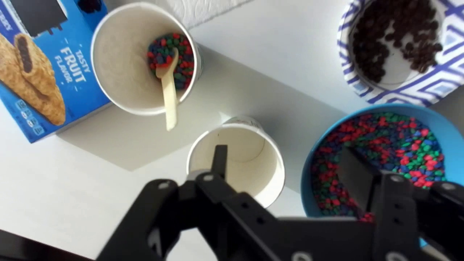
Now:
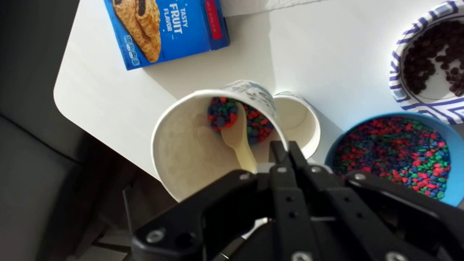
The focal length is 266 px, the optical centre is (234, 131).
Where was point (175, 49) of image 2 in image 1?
[84, 102]
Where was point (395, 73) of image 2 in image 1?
[347, 64]
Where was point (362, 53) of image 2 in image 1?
[305, 52]
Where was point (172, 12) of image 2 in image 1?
[67, 58]
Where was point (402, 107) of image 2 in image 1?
[368, 101]
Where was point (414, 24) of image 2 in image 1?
[351, 4]
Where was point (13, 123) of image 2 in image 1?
out of view
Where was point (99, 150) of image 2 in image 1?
hidden
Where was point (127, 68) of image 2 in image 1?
[30, 140]
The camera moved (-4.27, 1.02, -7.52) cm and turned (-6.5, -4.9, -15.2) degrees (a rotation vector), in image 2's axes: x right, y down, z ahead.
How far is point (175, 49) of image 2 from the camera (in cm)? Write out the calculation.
Same point in image 1: (84, 102)
Lens distortion: small
Without the rotation = (84, 102) rotated by (6.5, 4.9, 15.2) degrees = (125, 38)
Shift in x = 125 - 175 = -50 px
Pixels from centre = 125 - 234 = -109 px
Depth = (focal length * move right - pixels from centre * move ahead) / shift = (266 * (-4.27) - (-109) * (-7.52)) / (-50) = (-1135.82 - 819.68) / (-50) = -1955.5 / (-50) = 39.1 cm
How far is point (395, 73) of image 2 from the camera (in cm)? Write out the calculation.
Same point in image 1: (347, 64)
Lens distortion: small
Without the rotation = (347, 64) rotated by (6.5, 4.9, 15.2) degrees = (398, 65)
Shift in y = 65 - 73 = -8 px, too small to triangulate
Estimated depth ~ 33.8 cm
